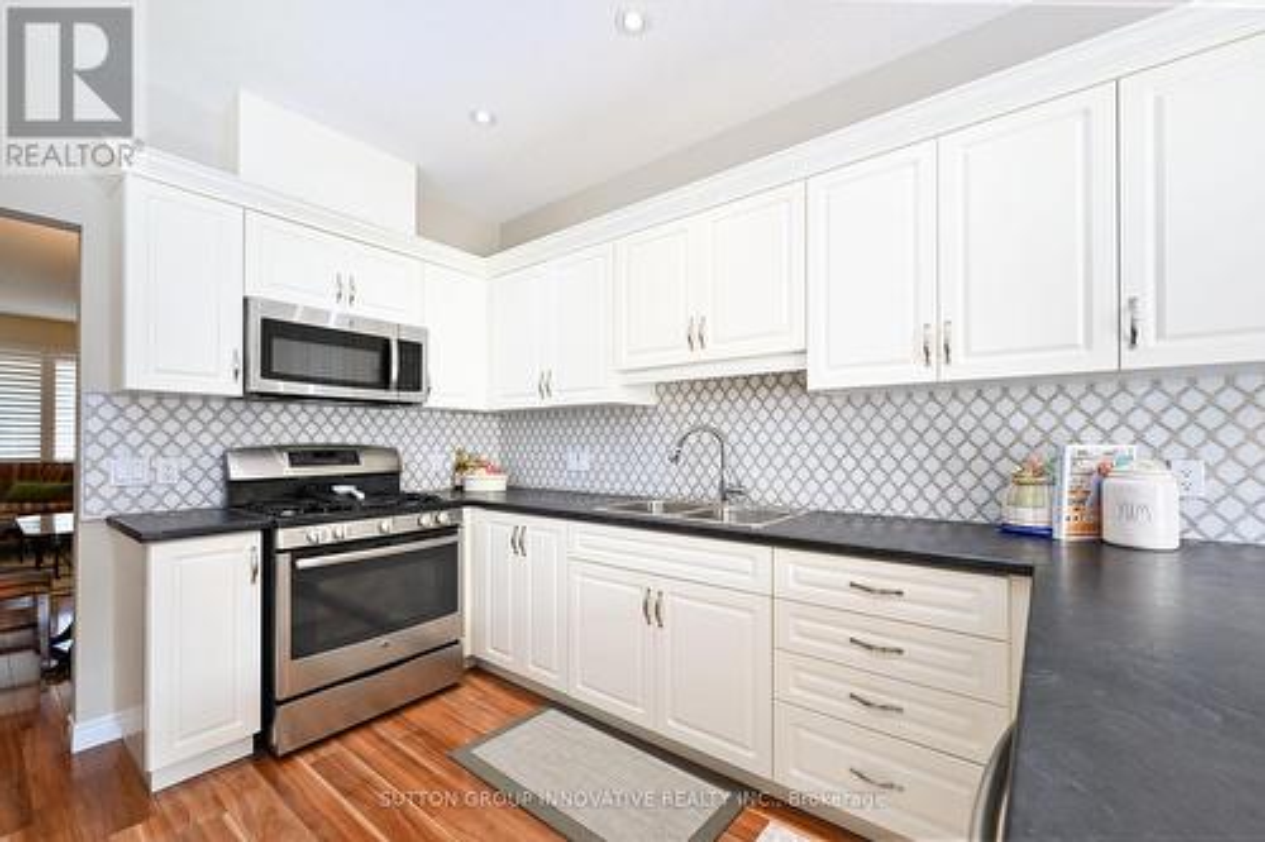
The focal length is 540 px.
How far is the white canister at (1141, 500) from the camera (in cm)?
152.8
